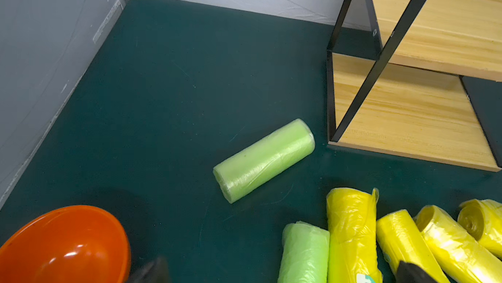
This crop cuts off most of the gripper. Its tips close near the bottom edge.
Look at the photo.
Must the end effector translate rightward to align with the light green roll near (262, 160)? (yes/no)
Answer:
no
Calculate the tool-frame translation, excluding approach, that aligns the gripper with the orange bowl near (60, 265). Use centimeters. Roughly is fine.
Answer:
left by 22 centimetres, then down by 13 centimetres
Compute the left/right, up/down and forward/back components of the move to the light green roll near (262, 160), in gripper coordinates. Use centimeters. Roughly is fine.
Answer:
left by 3 centimetres, then down by 8 centimetres, then forward by 20 centimetres
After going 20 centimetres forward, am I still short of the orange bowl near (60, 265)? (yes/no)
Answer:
no
